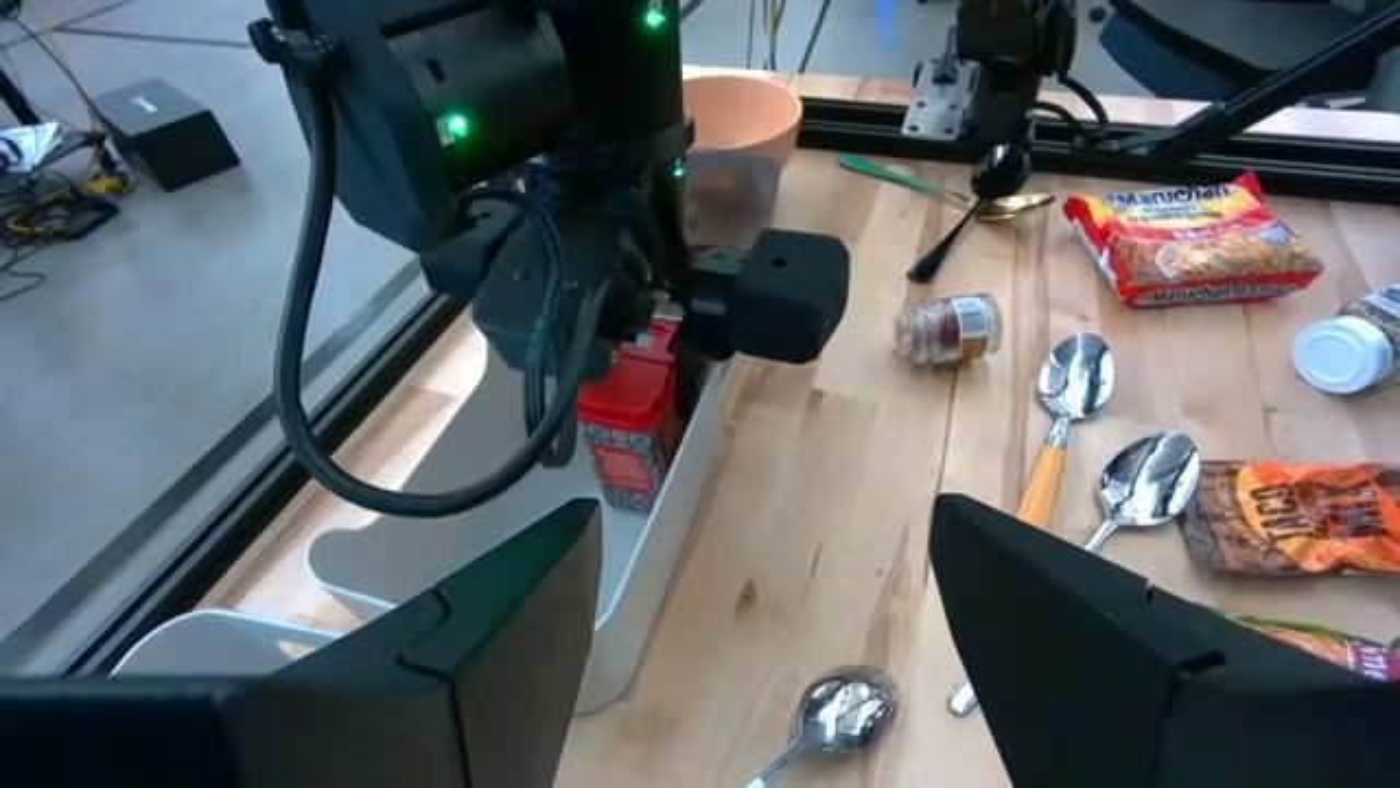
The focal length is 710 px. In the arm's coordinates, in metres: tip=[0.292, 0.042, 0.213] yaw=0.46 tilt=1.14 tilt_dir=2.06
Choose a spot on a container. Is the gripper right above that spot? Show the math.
Container: pixel (626, 421)
Going straight down, the gripper lands: below the image
Offset right in the image ≈ -0.058 m
Offset up in the image ≈ 0.165 m
Image right, in the arm's axes = (cos(yaw), sin(yaw)) = (cos(0.46), sin(0.46)) = (0.896, 0.444)
Image up, in the arm's axes = (-sin(yaw), cos(yaw)) = (-0.444, 0.896)
Move = offset right × image right + offset up × image up = -0.058 × (0.896, 0.444) + 0.165 × (-0.444, 0.896) = (-0.125, 0.122) m
New position = tip + move = (0.292, 0.042) + (-0.125, 0.122) = (0.167, 0.164) m
Distance to move = √((-0.125)² + 0.122²) = 0.175 m
Lined up (within 0.02 m)? 0.175 ≥ 0.02, so no
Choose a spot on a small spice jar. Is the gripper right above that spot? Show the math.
Small spice jar: pixel (946, 329)
Going straight down, the gripper lands: below the image
Offset right in the image ≈ 0.126 m
Offset up in the image ≈ 0.285 m
Image right, in the arm's axes = (cos(yaw), sin(yaw)) = (cos(0.46), sin(0.46)) = (0.896, 0.444)
Image up, in the arm's axes = (-sin(yaw), cos(yaw)) = (-0.444, 0.896)
Move = offset right × image right + offset up × image up = 0.126 × (0.896, 0.444) + 0.285 × (-0.444, 0.896) = (-0.014, 0.311) m
New position = tip + move = (0.292, 0.042) + (-0.014, 0.311) = (0.278, 0.353) m
Distance to move = √((-0.014)² + 0.311²) = 0.311 m
Lined up (within 0.02 m)? 0.311 ≥ 0.02, so no
